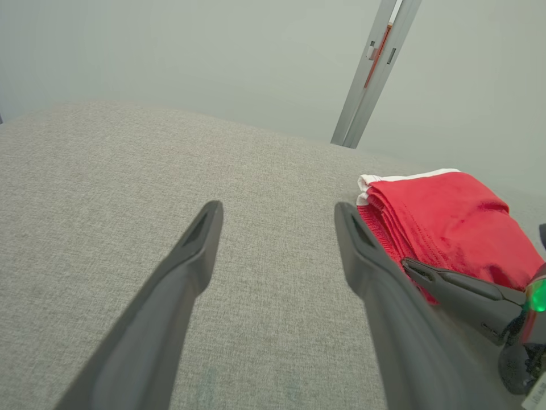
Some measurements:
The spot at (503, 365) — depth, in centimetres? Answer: 16
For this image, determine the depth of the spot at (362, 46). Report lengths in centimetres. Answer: 62
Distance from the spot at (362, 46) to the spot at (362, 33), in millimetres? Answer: 28
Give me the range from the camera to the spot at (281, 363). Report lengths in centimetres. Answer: 17
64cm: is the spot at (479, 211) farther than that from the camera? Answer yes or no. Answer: No.
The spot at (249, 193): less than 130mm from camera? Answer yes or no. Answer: No.
